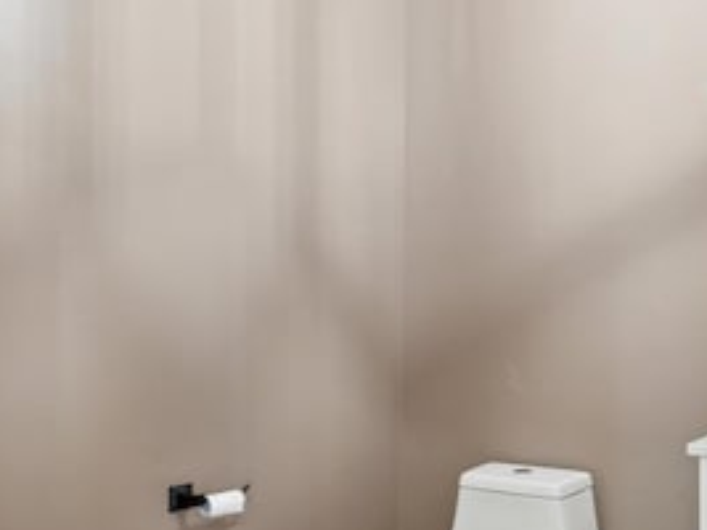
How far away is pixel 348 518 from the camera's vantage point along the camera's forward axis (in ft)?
7.47

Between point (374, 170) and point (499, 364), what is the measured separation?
770 millimetres

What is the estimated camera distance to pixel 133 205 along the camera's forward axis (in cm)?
185

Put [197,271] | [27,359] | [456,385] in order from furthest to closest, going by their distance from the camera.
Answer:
[456,385], [197,271], [27,359]

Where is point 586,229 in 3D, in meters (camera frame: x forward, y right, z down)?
(2.04, 0.69, -0.10)

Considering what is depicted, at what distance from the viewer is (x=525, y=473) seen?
1998 mm

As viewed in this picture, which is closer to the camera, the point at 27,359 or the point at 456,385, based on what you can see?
the point at 27,359

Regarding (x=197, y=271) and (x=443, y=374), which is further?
(x=443, y=374)

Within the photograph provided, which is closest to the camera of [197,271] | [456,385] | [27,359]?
[27,359]

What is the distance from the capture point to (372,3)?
2.50 meters

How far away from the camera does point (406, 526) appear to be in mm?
2416

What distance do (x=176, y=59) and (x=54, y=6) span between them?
0.96ft

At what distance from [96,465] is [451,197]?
132cm

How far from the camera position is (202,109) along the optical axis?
2.01 m

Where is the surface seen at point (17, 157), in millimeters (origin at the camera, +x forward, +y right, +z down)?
(1672, -674, -210)

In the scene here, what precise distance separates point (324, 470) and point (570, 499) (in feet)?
2.51

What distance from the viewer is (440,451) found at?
2.34 m

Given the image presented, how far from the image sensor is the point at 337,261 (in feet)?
7.59

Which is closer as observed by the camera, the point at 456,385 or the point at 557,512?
the point at 557,512

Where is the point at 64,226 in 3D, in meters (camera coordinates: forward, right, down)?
(1.73, -0.61, -0.07)

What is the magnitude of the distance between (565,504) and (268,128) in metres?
1.34

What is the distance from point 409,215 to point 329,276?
41 cm

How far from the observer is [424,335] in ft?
7.98
